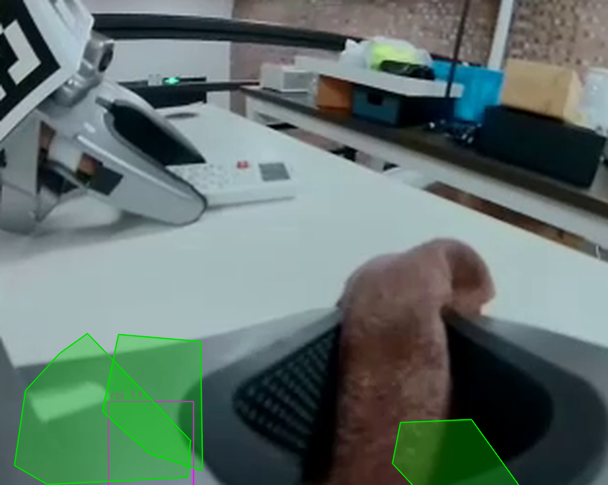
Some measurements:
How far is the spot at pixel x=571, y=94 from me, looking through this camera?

around 11.6 inches

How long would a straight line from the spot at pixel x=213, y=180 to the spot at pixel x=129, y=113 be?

around 3.5 inches

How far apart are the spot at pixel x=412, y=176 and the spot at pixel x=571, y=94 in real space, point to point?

around 65.9 inches

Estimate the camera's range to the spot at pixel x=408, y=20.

around 92.3 inches

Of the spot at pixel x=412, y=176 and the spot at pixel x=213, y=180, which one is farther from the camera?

the spot at pixel x=412, y=176

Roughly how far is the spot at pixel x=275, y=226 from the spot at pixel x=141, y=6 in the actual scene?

around 237.3 inches

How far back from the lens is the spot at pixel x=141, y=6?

around 154.7 inches

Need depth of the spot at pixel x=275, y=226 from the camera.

around 8.6 inches

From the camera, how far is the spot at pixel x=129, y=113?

around 8.7 inches

